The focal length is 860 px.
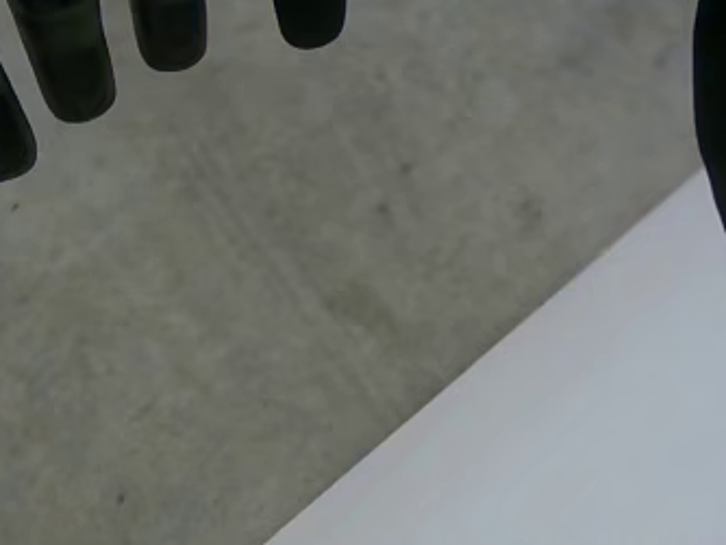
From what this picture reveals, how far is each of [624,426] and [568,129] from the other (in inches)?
15.26

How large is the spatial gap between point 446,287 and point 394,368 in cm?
8.3

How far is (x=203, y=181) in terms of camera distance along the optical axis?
0.668 metres

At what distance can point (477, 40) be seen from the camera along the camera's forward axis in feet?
2.494

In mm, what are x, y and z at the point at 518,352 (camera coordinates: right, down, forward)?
(124, 65, 687)

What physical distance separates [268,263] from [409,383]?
156 millimetres

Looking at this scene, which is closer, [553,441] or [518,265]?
[553,441]

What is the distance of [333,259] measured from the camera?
2.298 ft

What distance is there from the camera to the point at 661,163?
0.820 m

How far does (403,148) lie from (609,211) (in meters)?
0.209

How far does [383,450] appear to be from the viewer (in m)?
0.682

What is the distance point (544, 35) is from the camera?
30.87 inches

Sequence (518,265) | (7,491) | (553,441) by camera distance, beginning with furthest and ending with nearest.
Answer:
(518,265) > (7,491) > (553,441)

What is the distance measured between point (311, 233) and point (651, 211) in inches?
12.95

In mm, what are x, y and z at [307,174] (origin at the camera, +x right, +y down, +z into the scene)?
(-45, -77, 698)

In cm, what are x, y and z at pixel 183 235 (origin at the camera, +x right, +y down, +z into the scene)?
(-13.8, -2.8, 65.9)

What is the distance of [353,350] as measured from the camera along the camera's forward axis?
2.299 ft

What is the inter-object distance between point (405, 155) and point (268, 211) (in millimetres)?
129

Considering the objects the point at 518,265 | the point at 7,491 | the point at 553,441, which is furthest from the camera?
the point at 518,265

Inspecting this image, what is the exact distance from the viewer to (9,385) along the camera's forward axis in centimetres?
60.6

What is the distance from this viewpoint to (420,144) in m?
0.735

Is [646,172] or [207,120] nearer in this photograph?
[207,120]

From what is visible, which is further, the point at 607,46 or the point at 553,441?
the point at 607,46
